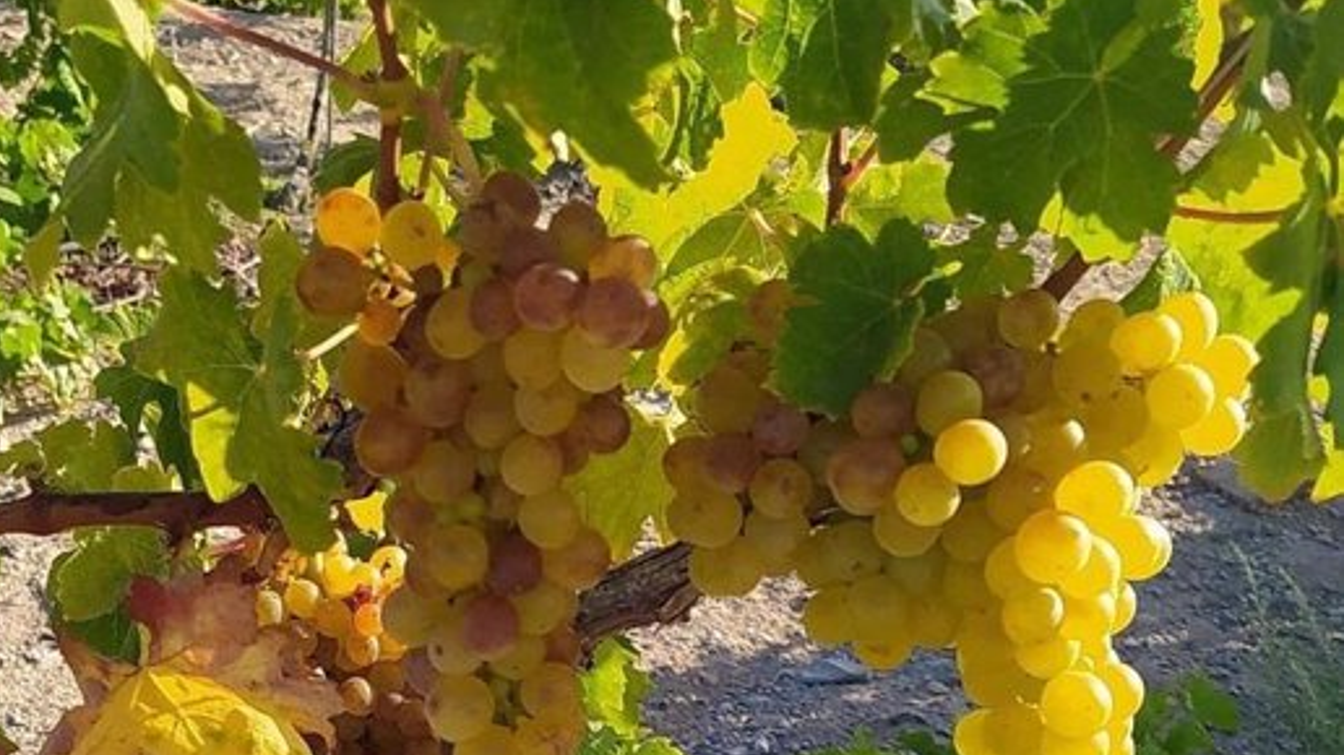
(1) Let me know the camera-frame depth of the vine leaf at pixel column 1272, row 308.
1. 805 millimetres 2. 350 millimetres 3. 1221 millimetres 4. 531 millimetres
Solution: 1
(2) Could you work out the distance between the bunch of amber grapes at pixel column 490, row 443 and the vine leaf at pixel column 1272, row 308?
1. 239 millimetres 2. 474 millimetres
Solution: 1
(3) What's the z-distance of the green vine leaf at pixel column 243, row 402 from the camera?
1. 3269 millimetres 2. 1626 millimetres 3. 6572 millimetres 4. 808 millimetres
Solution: 4
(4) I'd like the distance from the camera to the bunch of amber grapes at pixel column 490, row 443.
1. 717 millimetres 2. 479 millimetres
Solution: 1
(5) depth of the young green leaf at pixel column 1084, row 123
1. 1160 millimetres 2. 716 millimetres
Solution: 2
